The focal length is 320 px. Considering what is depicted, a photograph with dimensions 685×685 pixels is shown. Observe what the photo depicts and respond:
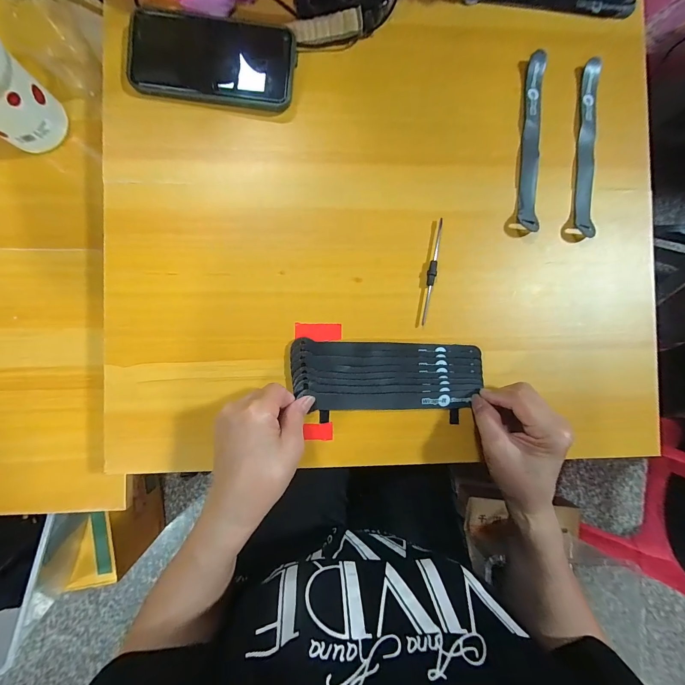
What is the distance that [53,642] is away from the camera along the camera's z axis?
2.772ft

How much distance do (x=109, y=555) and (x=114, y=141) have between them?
760 mm

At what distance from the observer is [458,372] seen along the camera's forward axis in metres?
0.337

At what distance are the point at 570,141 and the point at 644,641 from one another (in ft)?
4.753

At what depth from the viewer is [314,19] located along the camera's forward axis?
33.3cm

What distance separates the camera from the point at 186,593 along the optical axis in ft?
0.874

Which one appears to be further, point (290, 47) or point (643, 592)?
point (643, 592)

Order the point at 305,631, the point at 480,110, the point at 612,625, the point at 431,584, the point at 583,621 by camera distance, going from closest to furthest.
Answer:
the point at 305,631 < the point at 431,584 < the point at 583,621 < the point at 480,110 < the point at 612,625

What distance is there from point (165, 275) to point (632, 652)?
1.583 meters

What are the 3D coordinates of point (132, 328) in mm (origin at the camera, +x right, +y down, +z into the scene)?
(-211, -14, 320)

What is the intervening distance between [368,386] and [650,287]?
0.331 m

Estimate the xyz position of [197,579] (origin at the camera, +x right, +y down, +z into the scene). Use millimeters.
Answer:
(-120, 195, 263)

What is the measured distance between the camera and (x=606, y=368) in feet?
1.201

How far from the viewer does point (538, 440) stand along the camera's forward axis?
0.276 metres

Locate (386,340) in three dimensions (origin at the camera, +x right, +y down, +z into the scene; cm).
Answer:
(4.7, -0.2, 33.9)

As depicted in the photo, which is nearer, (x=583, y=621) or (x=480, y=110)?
(x=583, y=621)

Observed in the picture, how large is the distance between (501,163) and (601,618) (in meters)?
1.347

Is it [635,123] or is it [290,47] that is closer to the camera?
[290,47]

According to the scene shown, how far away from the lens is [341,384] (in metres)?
0.331

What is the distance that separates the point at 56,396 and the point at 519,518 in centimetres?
50.1

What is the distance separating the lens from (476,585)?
27.8 centimetres

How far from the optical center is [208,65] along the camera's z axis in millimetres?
607

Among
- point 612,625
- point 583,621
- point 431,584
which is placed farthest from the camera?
point 612,625
